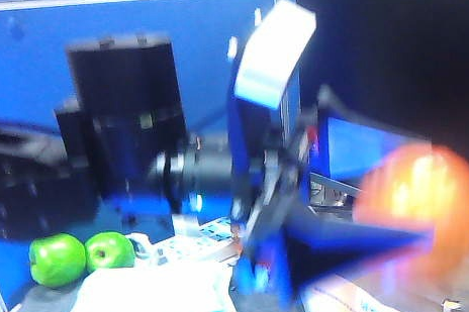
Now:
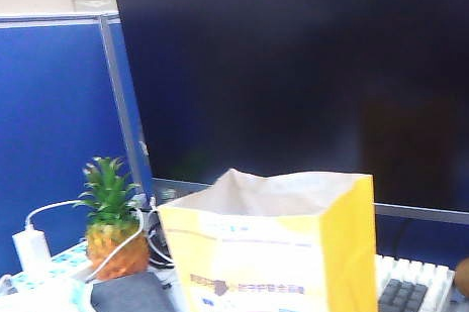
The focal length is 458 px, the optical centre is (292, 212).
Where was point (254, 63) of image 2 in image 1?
[443, 66]
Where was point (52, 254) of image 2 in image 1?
[201, 223]
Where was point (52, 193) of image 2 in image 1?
hidden
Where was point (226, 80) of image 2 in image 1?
[405, 81]
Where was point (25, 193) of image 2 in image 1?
hidden
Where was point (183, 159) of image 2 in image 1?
hidden
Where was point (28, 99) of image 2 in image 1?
[199, 70]
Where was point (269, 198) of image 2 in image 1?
hidden
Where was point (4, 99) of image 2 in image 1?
[177, 70]
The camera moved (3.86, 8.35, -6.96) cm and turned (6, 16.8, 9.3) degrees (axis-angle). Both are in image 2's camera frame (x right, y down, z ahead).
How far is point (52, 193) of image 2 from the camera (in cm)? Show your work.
Same point in image 1: hidden, so can't triangulate
Depth ≈ 90.1 cm
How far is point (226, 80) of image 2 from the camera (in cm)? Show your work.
Same point in image 1: (405, 81)
Lens distortion: small
Without the rotation = (405, 81) rotated by (-6, -16.8, -9.3) degrees = (250, 129)
Parallax in y = 129 − 80 = 49 px
Pixels from centre = 129 − 212 = -83 px
Depth = (focal length × move down − pixels from centre × move ahead) ÷ parallax = (458 × 8.35 − (-83) × (-6.96)) ÷ 49 = (3824.3 − 577.68) ÷ 49 = 3246.62 ÷ 49 = 66.3 cm
